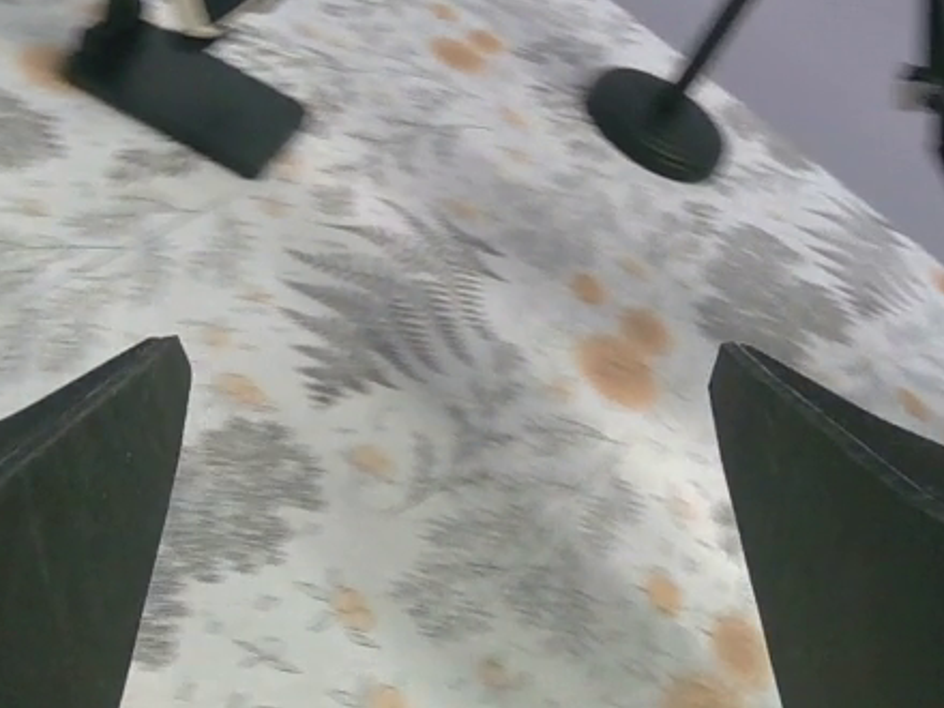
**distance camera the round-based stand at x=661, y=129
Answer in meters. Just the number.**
0.644

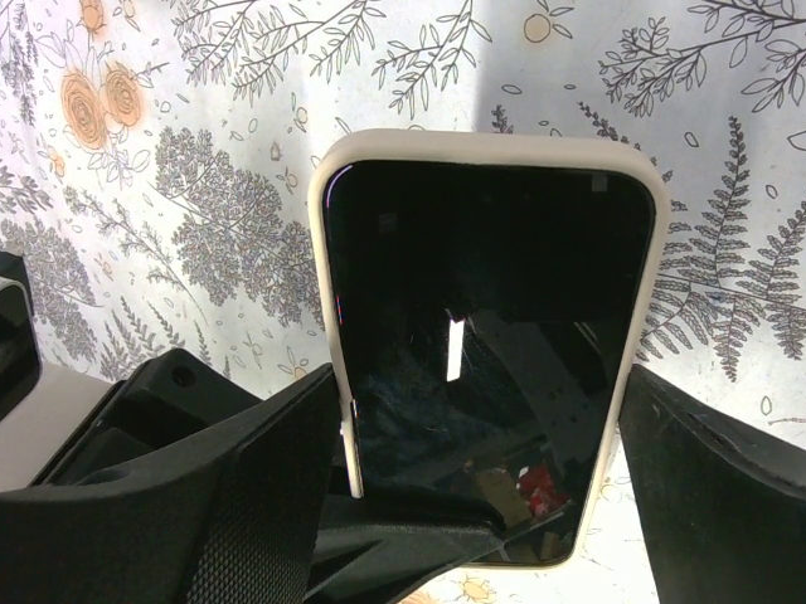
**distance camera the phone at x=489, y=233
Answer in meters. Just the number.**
0.113

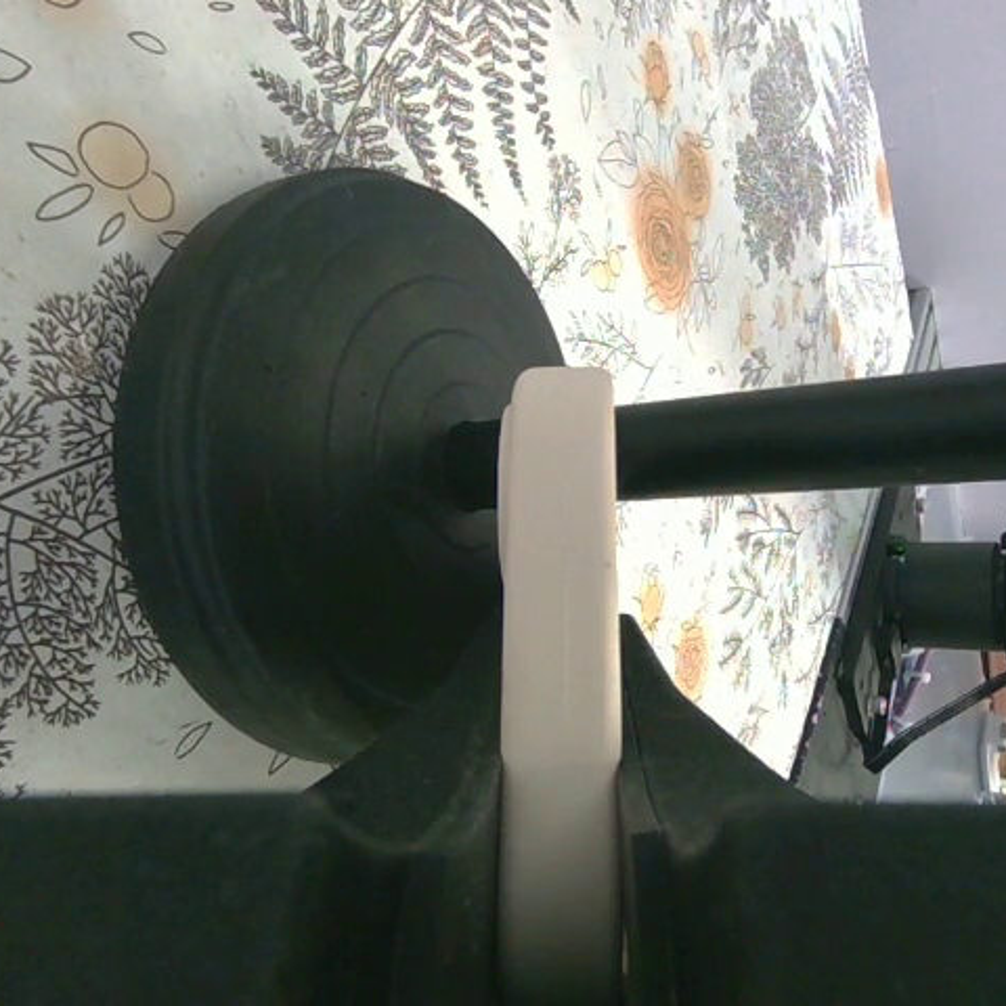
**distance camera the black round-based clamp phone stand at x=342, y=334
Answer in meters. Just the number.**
0.147

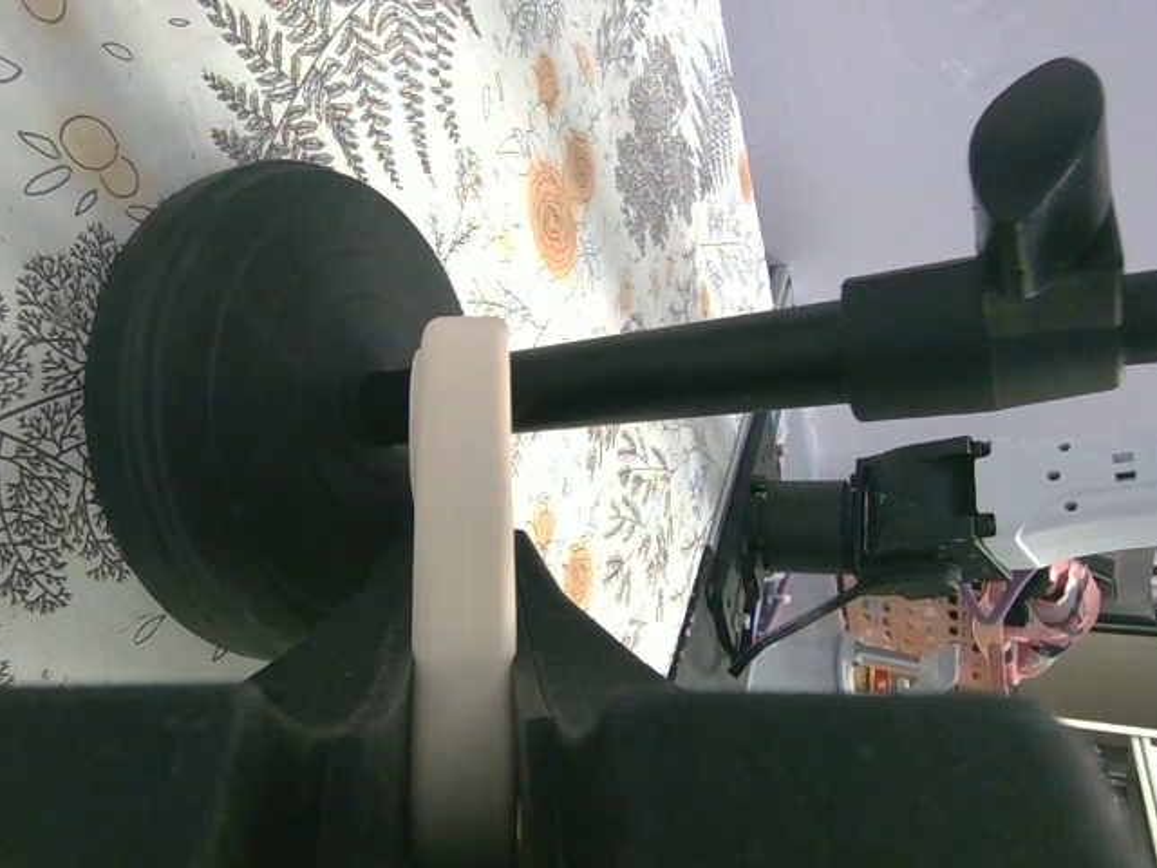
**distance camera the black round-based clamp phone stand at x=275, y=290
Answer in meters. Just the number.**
0.147

